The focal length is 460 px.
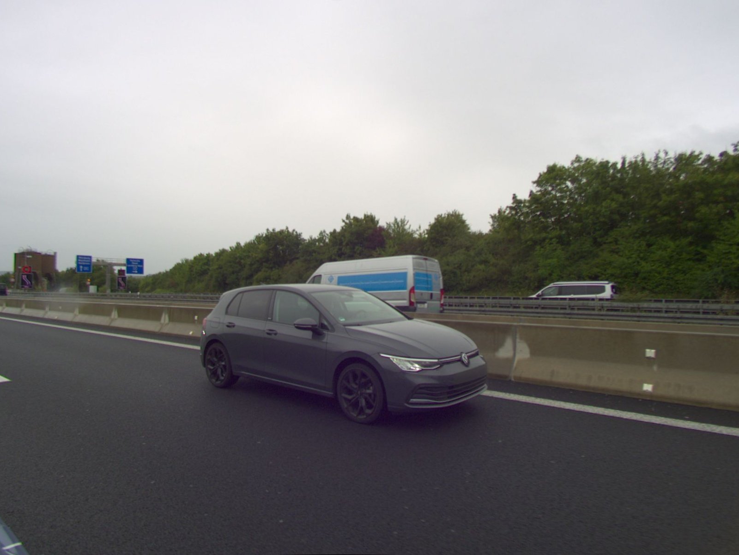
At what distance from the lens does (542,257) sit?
44.1 meters

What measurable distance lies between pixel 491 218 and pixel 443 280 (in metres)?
48.6

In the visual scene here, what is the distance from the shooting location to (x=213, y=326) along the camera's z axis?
6415 mm

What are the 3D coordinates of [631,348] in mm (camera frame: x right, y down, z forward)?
(3353, 890, 6158)

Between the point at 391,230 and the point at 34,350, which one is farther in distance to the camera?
the point at 391,230

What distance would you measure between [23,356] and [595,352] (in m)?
10.9

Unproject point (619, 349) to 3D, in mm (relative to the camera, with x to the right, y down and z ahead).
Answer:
(3241, 908, 6231)

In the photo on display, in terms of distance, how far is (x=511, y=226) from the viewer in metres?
53.4

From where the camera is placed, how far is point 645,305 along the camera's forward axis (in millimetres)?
19643

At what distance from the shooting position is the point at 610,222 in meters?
43.0

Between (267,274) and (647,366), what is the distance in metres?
75.5

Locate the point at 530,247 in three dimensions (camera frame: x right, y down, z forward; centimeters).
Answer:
(1629, -299, 4803)

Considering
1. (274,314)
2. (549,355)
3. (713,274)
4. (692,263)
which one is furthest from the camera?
(692,263)

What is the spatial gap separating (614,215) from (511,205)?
10955 mm

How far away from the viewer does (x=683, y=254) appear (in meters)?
38.5

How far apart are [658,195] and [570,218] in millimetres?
7315

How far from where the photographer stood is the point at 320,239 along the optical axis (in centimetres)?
7339

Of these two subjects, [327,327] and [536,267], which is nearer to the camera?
[327,327]

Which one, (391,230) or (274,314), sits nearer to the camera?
(274,314)

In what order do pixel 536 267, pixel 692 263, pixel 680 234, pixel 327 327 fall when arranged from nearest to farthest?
pixel 327 327 < pixel 692 263 < pixel 680 234 < pixel 536 267

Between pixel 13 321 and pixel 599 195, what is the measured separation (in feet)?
149

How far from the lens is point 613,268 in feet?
134

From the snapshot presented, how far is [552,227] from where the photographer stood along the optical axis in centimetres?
5228
